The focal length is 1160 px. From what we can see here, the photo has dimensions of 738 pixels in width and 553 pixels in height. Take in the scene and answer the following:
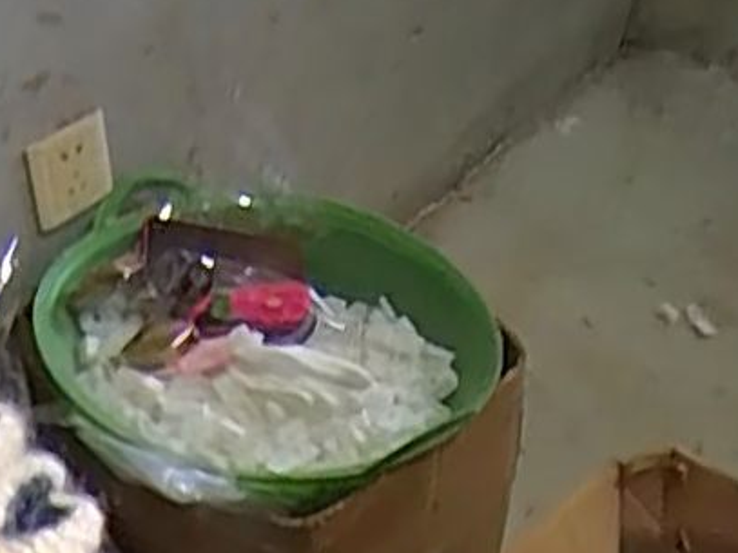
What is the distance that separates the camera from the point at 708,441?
1425 mm

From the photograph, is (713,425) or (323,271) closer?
(323,271)

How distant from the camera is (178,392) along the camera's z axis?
0.958 metres

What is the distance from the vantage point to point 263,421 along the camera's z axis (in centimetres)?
93.5

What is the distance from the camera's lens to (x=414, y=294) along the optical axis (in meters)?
1.104

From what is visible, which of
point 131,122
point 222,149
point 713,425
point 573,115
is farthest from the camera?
point 573,115

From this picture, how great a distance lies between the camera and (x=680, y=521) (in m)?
0.933

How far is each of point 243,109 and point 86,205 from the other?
7.89 inches

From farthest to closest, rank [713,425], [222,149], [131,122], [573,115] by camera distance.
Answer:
1. [573,115]
2. [713,425]
3. [222,149]
4. [131,122]

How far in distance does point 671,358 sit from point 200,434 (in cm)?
73.9

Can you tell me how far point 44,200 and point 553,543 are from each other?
0.516 m

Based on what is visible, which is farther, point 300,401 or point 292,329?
point 292,329

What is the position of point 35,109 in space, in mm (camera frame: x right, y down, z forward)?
(-282, -141, 987)

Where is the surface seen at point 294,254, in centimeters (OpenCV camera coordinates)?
(-7.2, -2.1, 113.1)

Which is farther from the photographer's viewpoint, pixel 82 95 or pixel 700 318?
pixel 700 318

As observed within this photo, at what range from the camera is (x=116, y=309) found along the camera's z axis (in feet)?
3.507

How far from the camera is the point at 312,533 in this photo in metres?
0.857

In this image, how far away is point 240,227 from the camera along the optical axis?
1159 millimetres

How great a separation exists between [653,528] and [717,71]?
4.056ft

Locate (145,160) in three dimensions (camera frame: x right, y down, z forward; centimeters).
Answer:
(-19.9, -10.3, 103.9)

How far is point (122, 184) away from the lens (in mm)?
1061

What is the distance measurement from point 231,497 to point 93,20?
0.411m

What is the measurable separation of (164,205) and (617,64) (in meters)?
1.107
